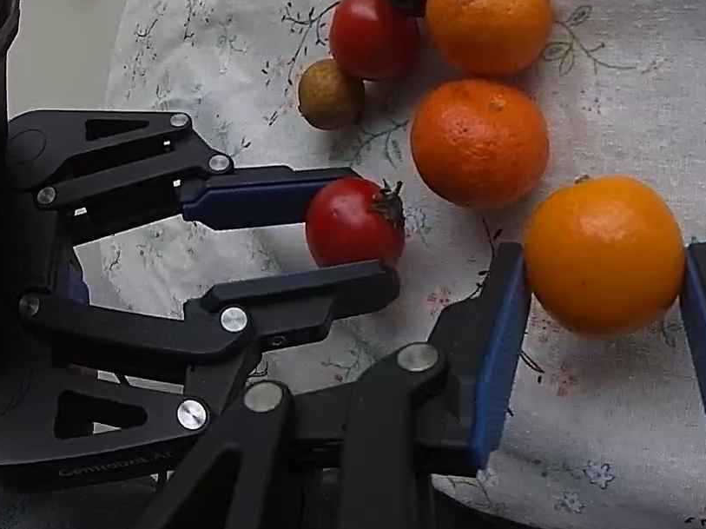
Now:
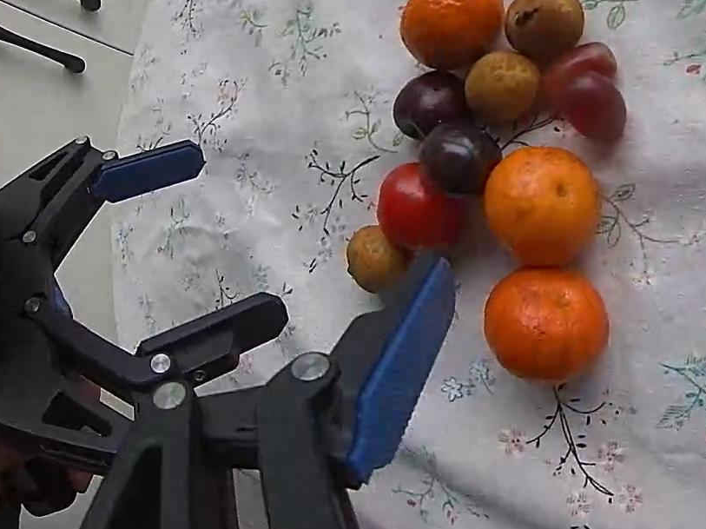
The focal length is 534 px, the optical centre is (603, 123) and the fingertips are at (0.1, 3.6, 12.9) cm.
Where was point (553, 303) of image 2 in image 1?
[484, 108]
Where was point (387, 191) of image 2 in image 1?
[340, 16]
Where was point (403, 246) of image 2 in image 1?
[351, 73]
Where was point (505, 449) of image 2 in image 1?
[432, 310]
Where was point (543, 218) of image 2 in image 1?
[481, 12]
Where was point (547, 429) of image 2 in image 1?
[479, 287]
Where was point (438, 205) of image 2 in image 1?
[388, 25]
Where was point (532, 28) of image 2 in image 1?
out of view
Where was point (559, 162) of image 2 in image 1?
out of view
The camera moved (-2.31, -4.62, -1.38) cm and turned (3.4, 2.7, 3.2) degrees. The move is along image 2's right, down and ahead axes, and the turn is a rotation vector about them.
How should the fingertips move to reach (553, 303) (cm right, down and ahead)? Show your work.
Match in image 1: (484, 108)
Lens distortion: small
Without the rotation = (484, 108) rotated by (-3.4, -2.7, -3.2) degrees = (457, 147)
Shift in y = 147 - 303 = -156 px
Pixels from centre = 147 - 123 = 24 px
Depth = (focal length · move down - pixels from centre · move ahead) / shift = (534 · (-4.62) - 24 · (-1.38)) / (-156) = (-2467.08 - (-33.12)) / (-156) = -2433.96 / (-156) = 15.6 cm
Right of the camera ≈ -1.5 cm
Down from the camera ≈ 5.5 cm
Offset = (right, down, depth) - fingertips = (-1.5, 5.5, 15.6) - (0.1, 3.6, 12.9) = (-1.6, 1.9, 2.7) cm
Between the fingers? no
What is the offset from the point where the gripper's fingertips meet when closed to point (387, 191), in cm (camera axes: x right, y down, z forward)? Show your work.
Match in image 1: (340, 16)
Lens distortion: too large to triangulate
Depth ≈ 17.3 cm
Right of the camera ≈ -7.5 cm
Down from the camera ≈ 2.4 cm
Offset = (right, down, depth) - fingertips = (-7.5, 2.4, 17.3) - (0.1, 3.6, 12.9) = (-7.6, -1.2, 4.4) cm
Between the fingers? no
